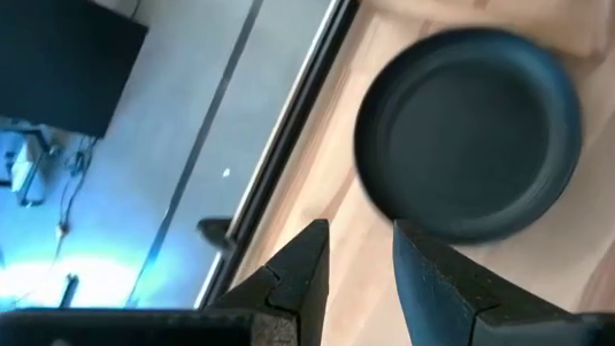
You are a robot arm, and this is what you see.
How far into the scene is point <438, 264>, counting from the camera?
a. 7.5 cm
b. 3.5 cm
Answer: a
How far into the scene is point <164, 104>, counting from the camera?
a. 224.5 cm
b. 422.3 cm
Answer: a
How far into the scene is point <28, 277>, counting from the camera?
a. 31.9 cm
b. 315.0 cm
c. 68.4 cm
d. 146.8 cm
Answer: b
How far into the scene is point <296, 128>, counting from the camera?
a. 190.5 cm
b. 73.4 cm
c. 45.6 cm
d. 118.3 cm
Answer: c
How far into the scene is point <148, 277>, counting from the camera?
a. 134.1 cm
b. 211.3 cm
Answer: b
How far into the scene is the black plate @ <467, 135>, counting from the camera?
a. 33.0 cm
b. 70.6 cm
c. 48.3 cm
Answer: a
